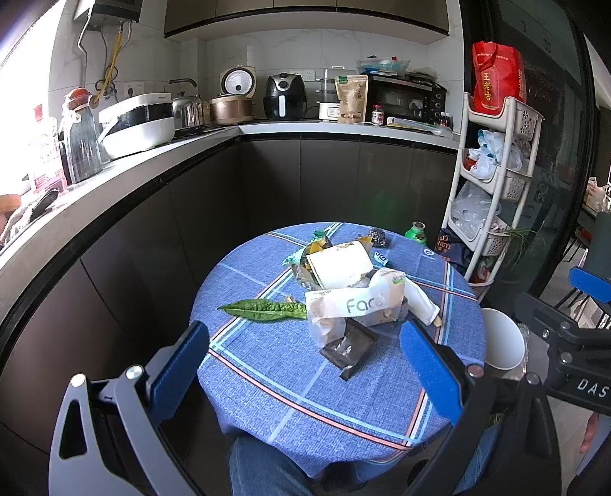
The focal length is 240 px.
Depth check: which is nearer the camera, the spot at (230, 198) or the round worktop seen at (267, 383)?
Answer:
The round worktop seen at (267, 383)
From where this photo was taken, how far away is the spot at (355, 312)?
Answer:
10.5 inches
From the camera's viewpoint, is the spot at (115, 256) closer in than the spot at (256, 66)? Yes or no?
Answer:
Yes
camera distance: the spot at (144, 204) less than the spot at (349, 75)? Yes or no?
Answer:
Yes
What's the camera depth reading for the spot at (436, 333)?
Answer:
13.7 inches
